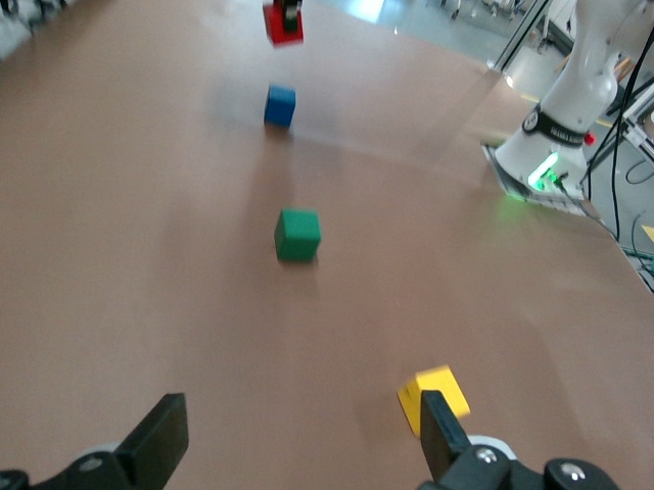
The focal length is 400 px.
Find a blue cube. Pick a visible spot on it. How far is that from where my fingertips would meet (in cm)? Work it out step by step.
Where the fingertips would meet: at (305, 399), depth ≈ 16.4 cm
Blue cube: at (280, 105), depth ≈ 71.3 cm
Forward = object depth - fingertip depth = 71.3 - 16.4 = 54.9 cm
Right of the fingertips ≈ -8.0 cm
Down from the fingertips ≈ -32.3 cm
Distance = √(forward² + right² + down²) = √(54.9² + (-8.0)² + (-32.3)²) = 64.2 cm
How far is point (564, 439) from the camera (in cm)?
49.4
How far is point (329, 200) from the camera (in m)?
0.654
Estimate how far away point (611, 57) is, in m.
0.735
